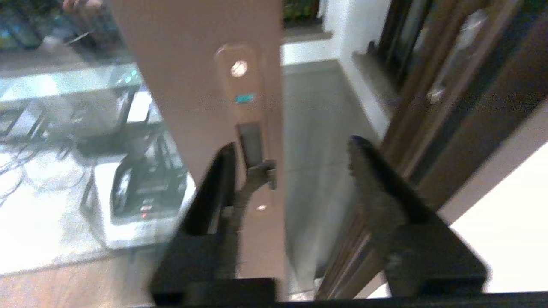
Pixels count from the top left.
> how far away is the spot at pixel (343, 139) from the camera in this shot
Its depth is about 162.3 cm.
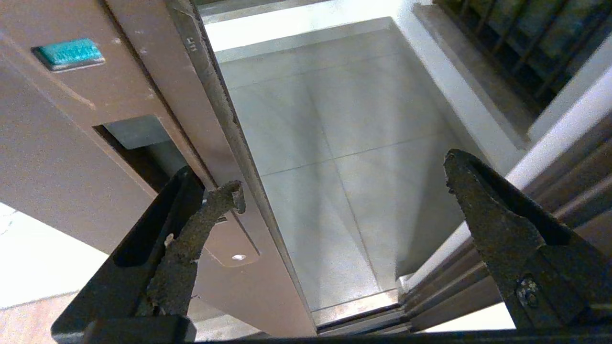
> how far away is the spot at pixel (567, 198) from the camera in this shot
Its depth is about 34.0 cm.
